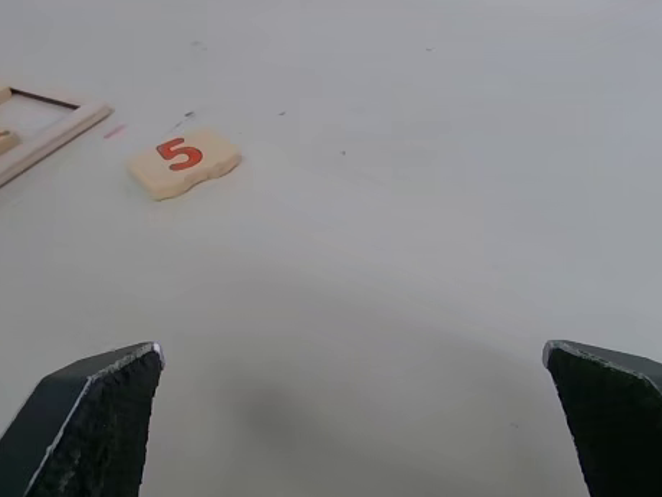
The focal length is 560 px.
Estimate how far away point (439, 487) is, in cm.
11.3
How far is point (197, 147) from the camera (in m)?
0.208
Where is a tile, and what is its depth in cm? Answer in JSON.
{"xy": [170, 169], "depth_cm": 19.9}
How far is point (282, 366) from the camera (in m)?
0.140
